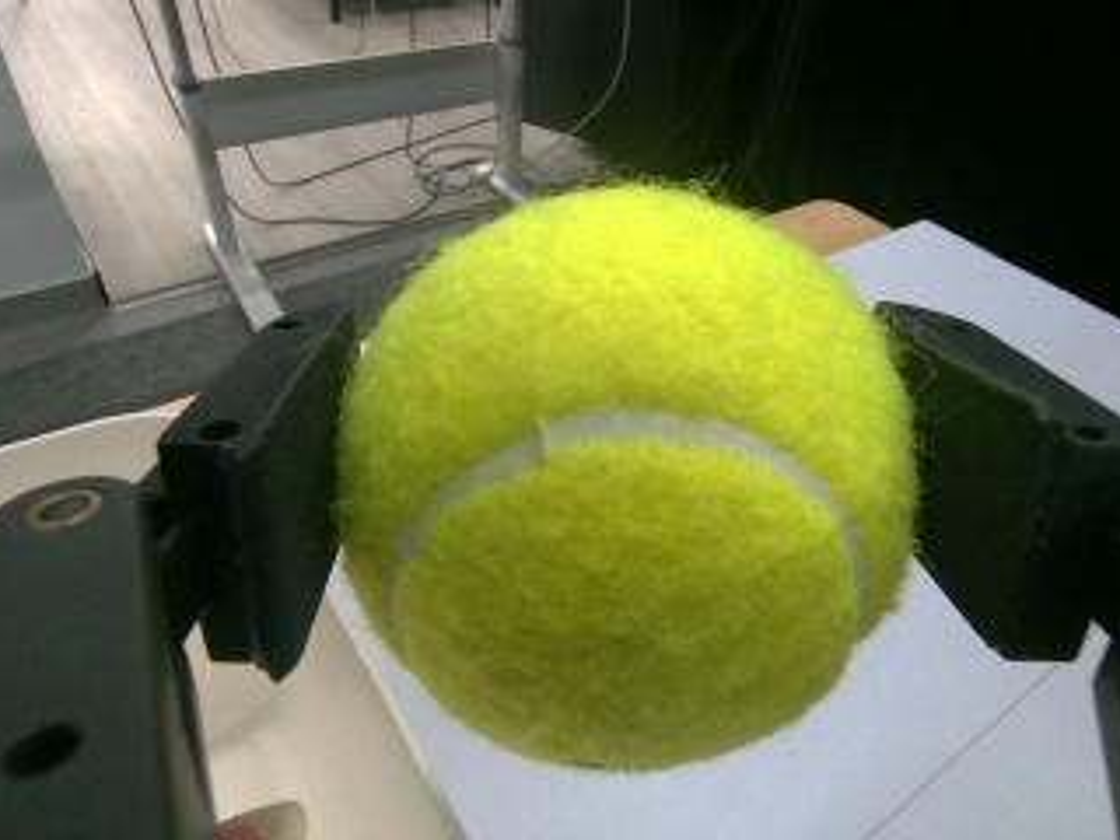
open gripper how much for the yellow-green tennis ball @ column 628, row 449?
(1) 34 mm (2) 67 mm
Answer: 2
